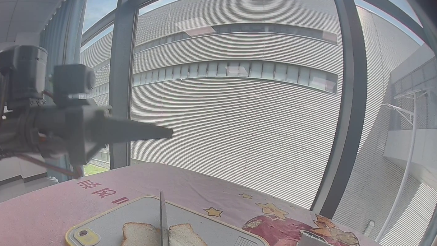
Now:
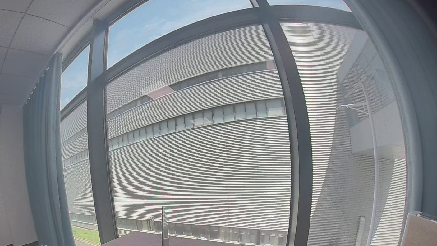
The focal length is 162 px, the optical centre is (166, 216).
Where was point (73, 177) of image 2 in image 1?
hidden
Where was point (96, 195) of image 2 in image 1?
hidden
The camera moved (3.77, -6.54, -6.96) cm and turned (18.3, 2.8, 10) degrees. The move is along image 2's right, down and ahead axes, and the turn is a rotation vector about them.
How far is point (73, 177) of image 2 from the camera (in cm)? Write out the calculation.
In image 1: hidden, so can't triangulate
Depth by eye: about 176.7 cm
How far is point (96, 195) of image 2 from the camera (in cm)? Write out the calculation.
In image 1: hidden, so can't triangulate
Depth by eye: about 135.1 cm
